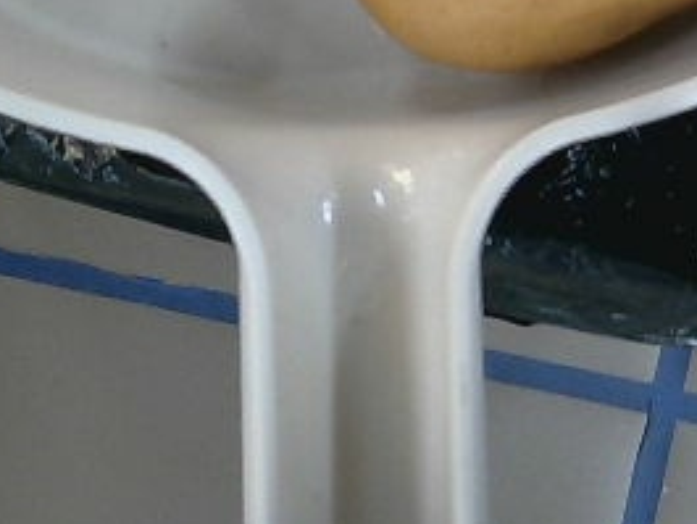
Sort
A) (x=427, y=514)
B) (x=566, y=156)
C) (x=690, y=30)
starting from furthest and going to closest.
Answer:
(x=566, y=156)
(x=690, y=30)
(x=427, y=514)

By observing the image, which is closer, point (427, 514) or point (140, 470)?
point (427, 514)

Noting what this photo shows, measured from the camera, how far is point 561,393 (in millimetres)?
414

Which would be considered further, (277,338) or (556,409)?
(556,409)

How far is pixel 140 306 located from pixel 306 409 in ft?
0.897

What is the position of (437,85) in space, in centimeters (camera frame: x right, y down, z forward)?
(1.3, -2.6, 18.2)

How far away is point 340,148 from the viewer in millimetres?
153

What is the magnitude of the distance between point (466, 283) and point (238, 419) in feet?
0.910

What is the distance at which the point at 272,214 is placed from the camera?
0.489 feet

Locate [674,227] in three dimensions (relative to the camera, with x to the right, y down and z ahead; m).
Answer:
(0.067, -0.007, 0.258)

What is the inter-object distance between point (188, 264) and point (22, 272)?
0.186 ft

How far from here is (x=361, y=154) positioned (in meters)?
0.152

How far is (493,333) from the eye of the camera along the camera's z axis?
411 mm

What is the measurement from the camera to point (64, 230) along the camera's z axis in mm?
408

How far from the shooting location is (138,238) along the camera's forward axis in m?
0.407

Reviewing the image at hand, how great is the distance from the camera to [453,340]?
0.146 m

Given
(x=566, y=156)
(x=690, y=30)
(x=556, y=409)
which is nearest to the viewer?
(x=690, y=30)

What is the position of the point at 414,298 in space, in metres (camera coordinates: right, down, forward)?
(0.008, 0.004, 0.148)

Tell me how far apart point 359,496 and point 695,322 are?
164 millimetres

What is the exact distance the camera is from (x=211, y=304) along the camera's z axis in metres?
0.411

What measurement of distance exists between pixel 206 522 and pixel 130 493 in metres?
0.028

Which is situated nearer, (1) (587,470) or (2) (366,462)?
(2) (366,462)

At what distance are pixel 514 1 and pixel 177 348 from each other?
10.68 inches
